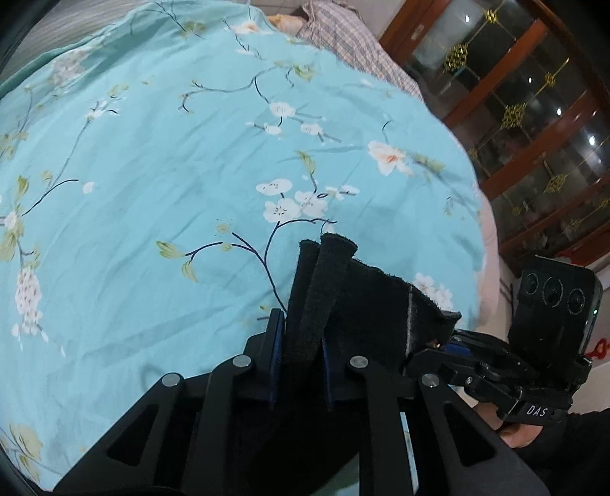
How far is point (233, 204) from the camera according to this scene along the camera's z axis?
163 millimetres

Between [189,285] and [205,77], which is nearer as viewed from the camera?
[189,285]

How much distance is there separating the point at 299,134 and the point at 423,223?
158mm

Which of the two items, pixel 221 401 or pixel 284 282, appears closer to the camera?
pixel 221 401

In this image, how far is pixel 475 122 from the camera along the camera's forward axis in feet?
4.455

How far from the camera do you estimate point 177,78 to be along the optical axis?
7.19 inches

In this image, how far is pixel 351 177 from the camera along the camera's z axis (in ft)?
0.696

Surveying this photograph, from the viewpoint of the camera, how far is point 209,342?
0.127 m

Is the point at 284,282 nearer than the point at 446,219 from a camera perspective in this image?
Yes

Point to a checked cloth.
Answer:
[343,41]

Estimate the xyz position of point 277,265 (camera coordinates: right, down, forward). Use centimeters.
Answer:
(-1.5, 0.6, 15.7)

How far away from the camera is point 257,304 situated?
0.143 metres

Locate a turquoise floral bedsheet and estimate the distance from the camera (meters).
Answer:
(191, 153), 0.163 meters

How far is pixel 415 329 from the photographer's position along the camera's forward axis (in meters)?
0.125

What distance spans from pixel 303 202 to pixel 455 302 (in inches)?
7.42

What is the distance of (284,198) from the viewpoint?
0.179 metres

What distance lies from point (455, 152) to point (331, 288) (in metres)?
0.401

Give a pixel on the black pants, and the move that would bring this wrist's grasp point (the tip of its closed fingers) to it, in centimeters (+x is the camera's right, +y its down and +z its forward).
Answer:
[327, 274], offset (1.2, -2.7, -2.9)

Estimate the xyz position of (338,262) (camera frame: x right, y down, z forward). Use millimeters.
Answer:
(17, 3, 102)
